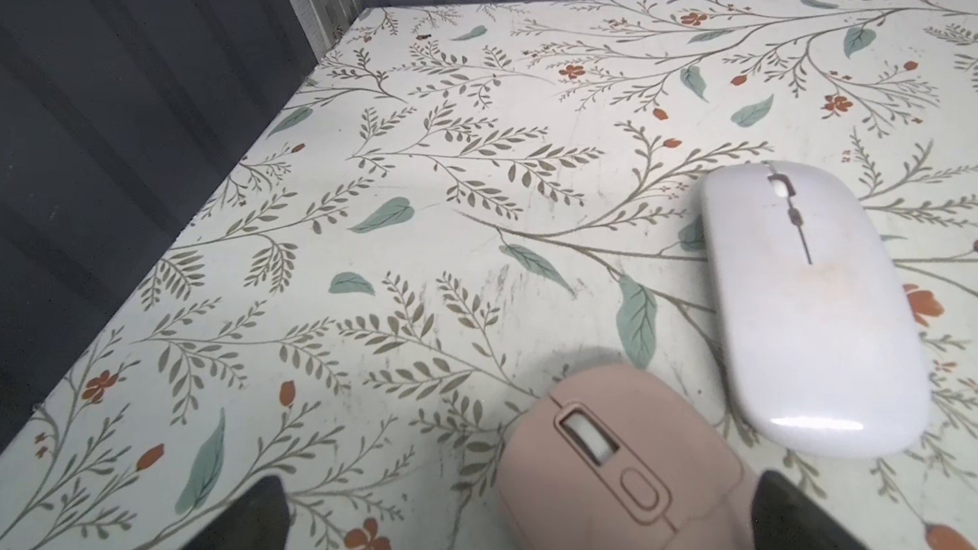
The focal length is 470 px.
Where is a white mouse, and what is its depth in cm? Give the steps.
Pixel: (809, 305)
Edge pixels: (793, 163), (840, 457)
Size in the image = √((840 - 793)² + (457 - 163)²) = 298 px
Real size ≈ 10.2 cm
Distance from the camera = focal length · real size / size in the image = 470 · 10.2 / 298 = 16.1 cm
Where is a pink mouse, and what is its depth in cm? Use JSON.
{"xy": [628, 509], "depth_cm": 11.0}
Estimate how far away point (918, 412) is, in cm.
13.1
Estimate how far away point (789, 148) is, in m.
0.224
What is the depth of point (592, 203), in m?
0.219
